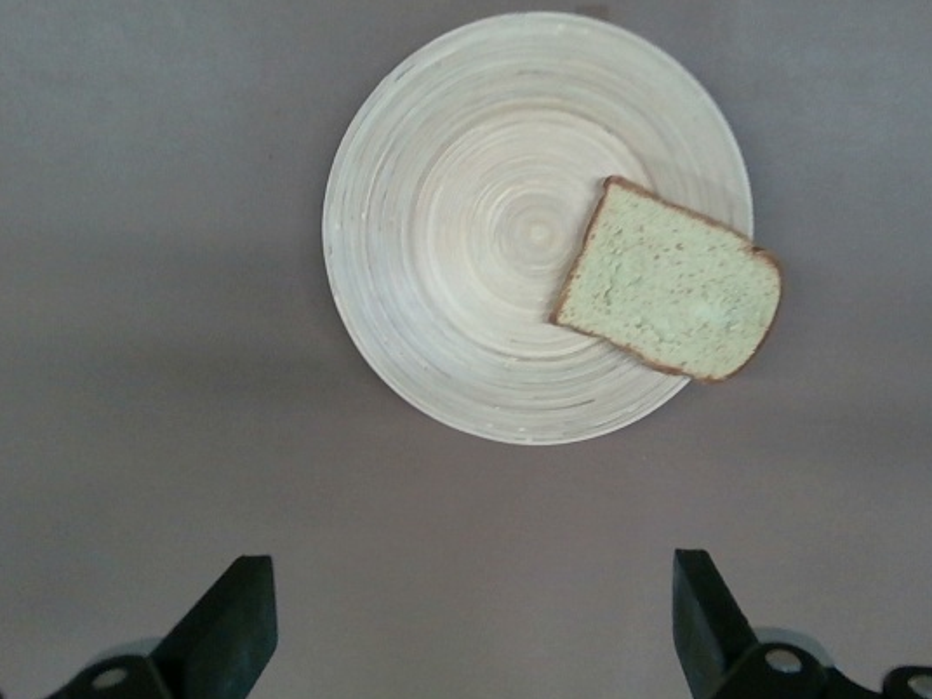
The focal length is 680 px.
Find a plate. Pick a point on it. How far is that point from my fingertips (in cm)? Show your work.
Where the fingertips would meet: at (477, 564), depth ≈ 16.4 cm
Plate: at (473, 162), depth ≈ 49.0 cm
Ahead = object depth − fingertip depth = 49.0 − 16.4 = 32.6 cm
Right of the fingertips ≈ -2.3 cm
Down from the fingertips ≈ -16.9 cm
Straight-line distance = √(ahead² + right² + down²) = √(32.6² + (-2.3)² + (-16.9)²) = 36.8 cm
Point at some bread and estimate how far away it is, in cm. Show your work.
Pixel: (663, 284)
Opposite edges: (582, 248), (768, 329)
Span in pixels = √((768 − 582)² + (329 − 248)²) = 203 px
Real span ≈ 14.0 cm
Depth = focal length × real span / span in pixels = 680 × 14.0 / 203 = 46.9 cm
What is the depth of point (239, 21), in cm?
47.3
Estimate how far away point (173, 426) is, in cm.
54.2
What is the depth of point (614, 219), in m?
0.47
